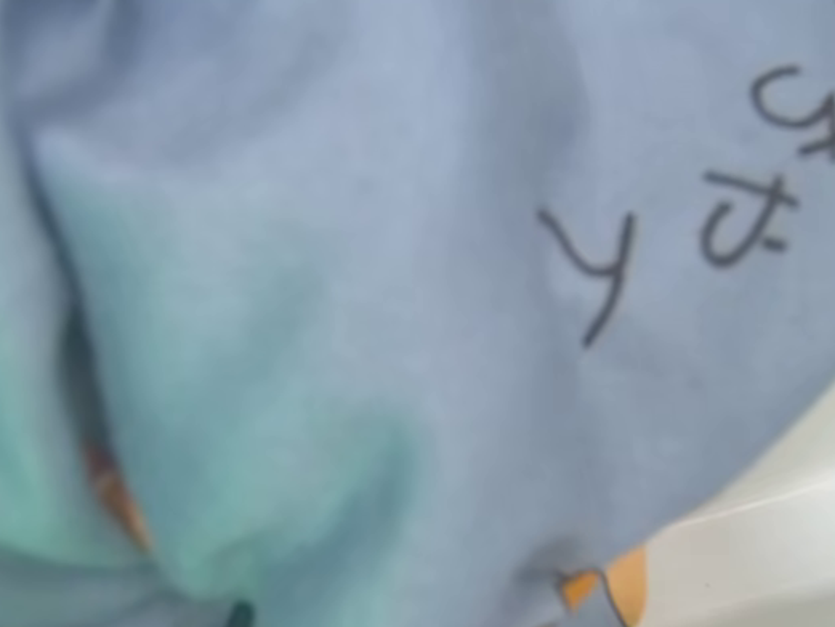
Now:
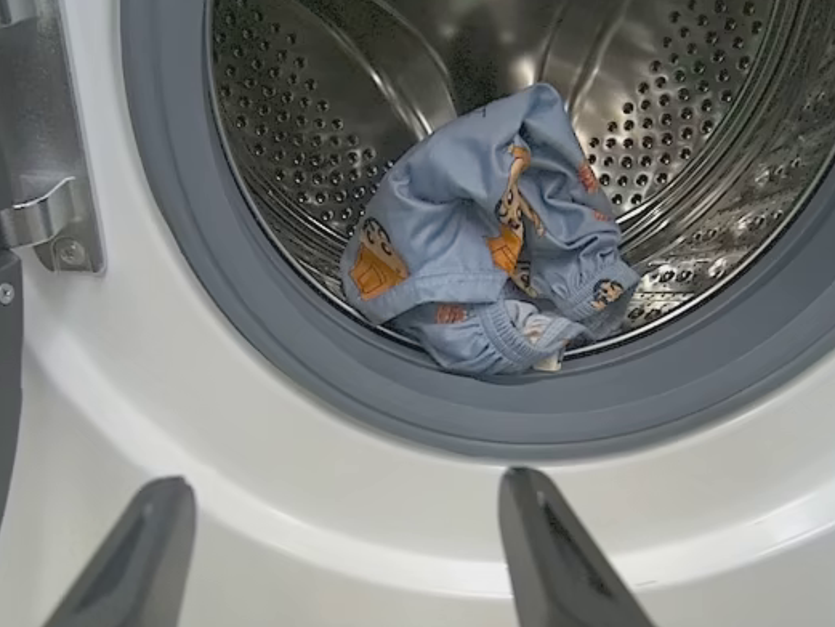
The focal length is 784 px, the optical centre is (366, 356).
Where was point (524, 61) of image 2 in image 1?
out of view
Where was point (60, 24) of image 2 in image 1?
out of view
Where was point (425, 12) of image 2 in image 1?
out of view
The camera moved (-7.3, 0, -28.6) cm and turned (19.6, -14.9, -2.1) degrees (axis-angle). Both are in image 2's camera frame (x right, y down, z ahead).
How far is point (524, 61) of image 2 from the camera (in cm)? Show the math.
In image 1: out of view, so can't triangulate
Depth ≈ 55.0 cm
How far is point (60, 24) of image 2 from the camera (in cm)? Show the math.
In image 1: out of view, so can't triangulate
Depth ≈ 24.5 cm
